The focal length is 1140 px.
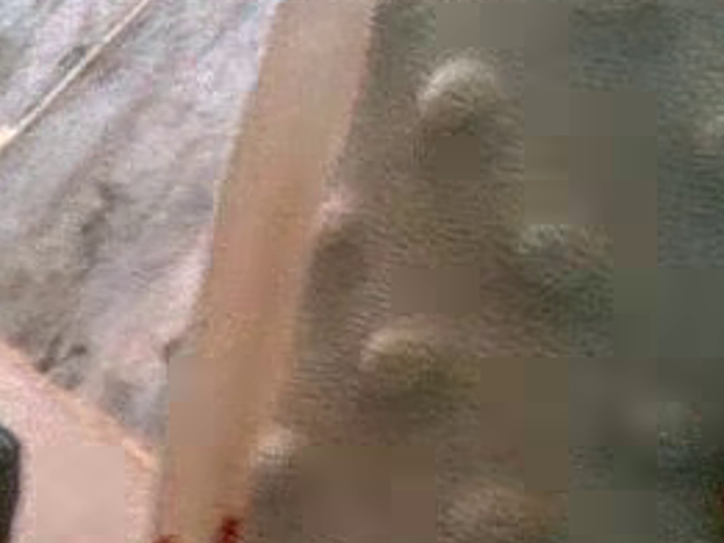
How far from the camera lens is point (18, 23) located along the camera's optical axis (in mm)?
651

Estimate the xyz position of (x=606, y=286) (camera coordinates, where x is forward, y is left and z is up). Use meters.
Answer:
(0.098, -0.021, -0.002)

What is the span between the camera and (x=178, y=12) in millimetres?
648

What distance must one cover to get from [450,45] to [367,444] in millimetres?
37

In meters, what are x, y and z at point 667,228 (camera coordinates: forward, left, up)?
(0.099, -0.026, 0.003)

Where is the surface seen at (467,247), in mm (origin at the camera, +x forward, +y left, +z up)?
(101, -9, 2)

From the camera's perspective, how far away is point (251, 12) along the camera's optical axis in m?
0.646

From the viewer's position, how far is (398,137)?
4.18 inches

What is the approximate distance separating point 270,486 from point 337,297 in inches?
0.72

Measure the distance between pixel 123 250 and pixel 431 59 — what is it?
0.488 metres

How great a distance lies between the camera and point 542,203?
100 mm

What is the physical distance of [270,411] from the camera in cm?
10.9

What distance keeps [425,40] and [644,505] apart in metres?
0.047

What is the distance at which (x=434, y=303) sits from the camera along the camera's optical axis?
0.101m

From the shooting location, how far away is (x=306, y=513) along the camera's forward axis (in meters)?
0.101

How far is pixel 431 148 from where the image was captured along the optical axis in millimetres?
104

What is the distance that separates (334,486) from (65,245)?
0.504 m
